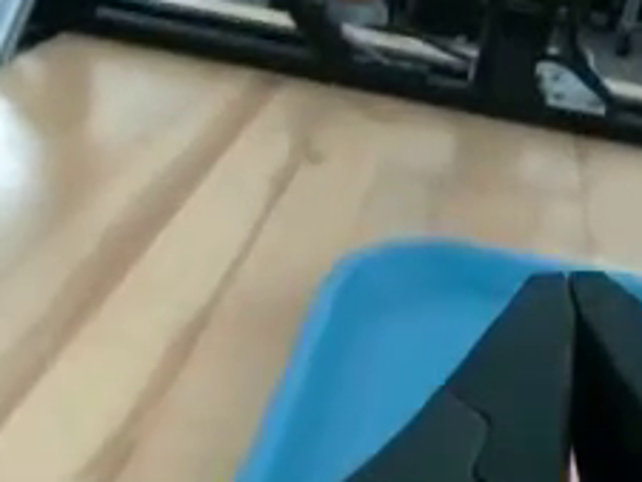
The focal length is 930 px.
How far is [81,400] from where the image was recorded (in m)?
0.362

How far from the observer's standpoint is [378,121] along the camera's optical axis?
64.9cm

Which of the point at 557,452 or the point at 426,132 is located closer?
the point at 557,452

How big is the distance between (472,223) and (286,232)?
0.358 ft

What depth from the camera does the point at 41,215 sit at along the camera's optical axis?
0.480 metres

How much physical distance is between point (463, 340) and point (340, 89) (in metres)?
0.326

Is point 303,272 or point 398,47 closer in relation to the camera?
point 303,272

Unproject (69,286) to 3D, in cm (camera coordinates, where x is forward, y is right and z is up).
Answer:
(42.7, -10.6, -1.8)

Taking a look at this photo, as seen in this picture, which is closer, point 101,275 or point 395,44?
point 101,275

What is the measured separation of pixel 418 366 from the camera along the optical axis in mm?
398

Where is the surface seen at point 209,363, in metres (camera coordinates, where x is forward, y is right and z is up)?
(0.390, -0.043, -0.048)

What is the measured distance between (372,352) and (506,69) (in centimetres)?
35.4

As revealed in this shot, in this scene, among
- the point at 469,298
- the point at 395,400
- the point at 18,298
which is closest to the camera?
the point at 395,400

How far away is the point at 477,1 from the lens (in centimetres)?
69.0

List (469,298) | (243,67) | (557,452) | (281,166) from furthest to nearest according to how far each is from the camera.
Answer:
1. (243,67)
2. (281,166)
3. (469,298)
4. (557,452)

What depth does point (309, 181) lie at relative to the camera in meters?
0.551

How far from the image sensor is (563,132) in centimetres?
68.1

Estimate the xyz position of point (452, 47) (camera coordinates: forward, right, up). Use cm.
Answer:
(73.9, 10.7, 15.8)

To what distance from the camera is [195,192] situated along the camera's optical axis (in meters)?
0.522

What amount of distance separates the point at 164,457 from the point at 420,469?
28.9 centimetres

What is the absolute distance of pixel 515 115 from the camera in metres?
0.688

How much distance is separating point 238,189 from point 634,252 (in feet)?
0.758

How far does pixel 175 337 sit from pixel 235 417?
0.181 ft
